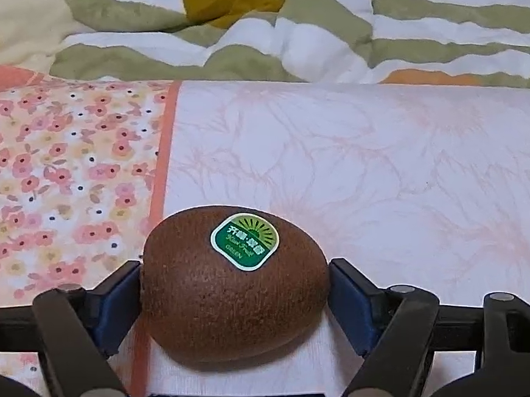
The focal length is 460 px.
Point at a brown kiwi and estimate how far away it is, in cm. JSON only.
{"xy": [205, 310], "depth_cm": 12.5}
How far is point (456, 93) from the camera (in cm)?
24.9
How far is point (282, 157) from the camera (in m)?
0.210
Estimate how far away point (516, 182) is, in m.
0.204
